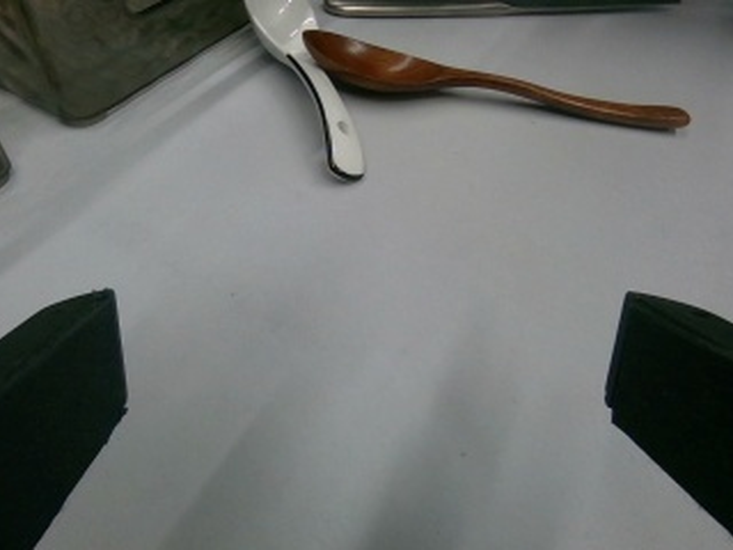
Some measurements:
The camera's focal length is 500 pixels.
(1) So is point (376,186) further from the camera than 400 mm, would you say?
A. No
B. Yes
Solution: A. No
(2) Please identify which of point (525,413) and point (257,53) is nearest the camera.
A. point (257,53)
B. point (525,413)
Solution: B. point (525,413)
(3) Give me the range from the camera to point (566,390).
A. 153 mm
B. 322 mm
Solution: A. 153 mm
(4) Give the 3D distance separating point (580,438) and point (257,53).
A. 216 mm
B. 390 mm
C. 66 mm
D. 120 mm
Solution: A. 216 mm
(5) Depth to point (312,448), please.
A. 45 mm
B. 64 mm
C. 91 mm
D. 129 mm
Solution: D. 129 mm
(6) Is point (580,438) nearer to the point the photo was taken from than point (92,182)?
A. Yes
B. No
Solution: A. Yes
